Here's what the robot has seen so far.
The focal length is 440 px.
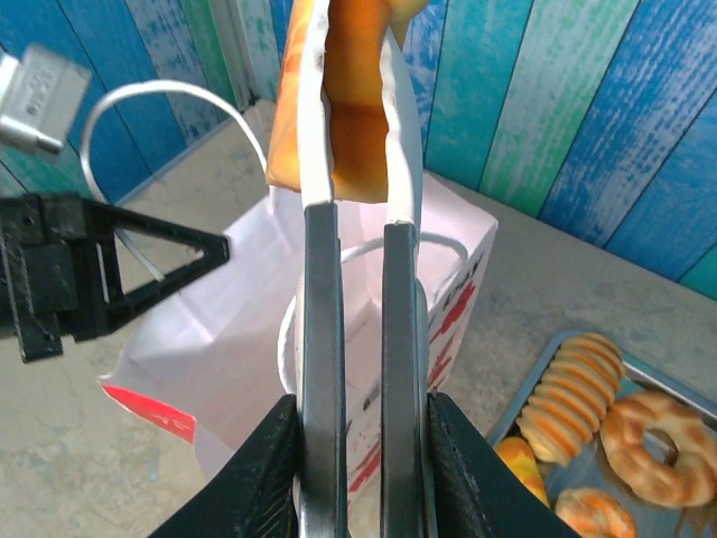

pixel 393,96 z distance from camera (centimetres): 11.8
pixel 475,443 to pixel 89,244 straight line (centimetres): 19.1
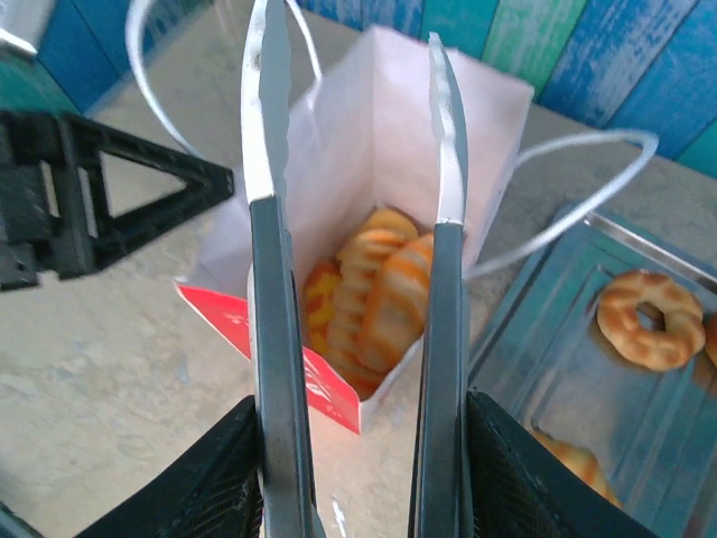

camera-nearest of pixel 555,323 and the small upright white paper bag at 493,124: small upright white paper bag at 493,124
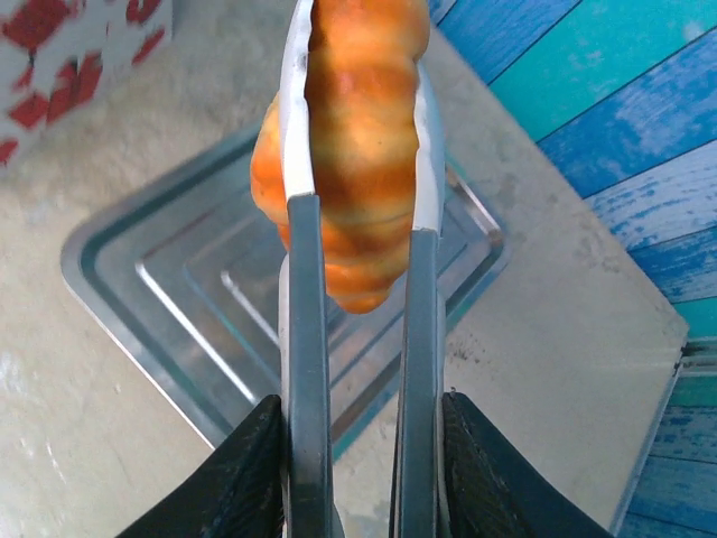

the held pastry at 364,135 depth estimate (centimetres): 12.4
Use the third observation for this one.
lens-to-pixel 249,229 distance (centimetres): 37.2
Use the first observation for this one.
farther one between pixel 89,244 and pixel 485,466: pixel 89,244
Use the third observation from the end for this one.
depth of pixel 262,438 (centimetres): 7.3
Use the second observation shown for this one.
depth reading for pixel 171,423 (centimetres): 43.6
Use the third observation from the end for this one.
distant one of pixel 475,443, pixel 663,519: pixel 663,519
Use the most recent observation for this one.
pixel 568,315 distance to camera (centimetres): 49.3
